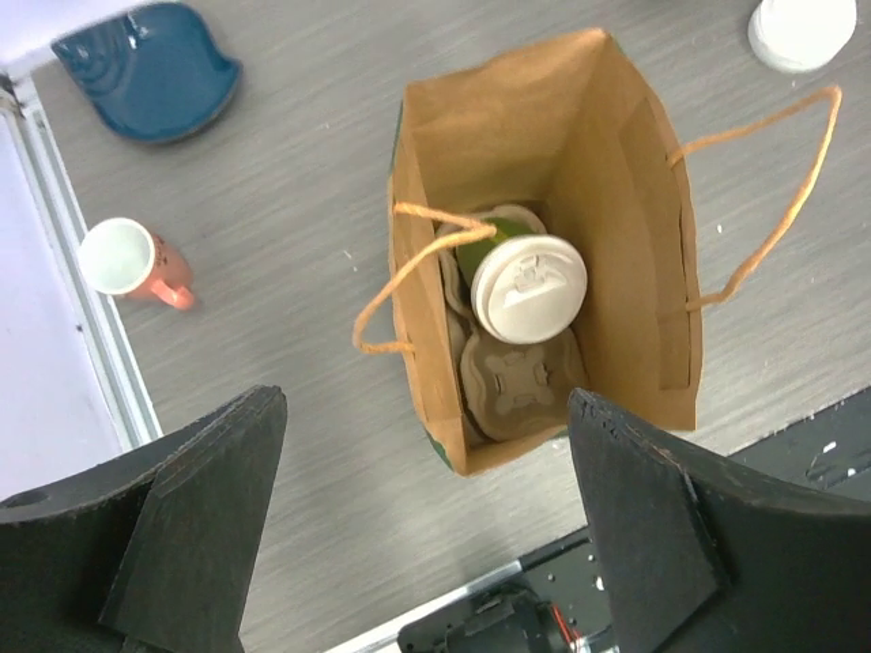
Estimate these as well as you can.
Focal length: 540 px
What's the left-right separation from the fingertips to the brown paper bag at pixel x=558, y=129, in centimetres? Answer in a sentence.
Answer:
It's 8 cm right.
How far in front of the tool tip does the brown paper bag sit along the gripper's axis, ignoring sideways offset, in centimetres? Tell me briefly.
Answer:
Around 24 cm forward.
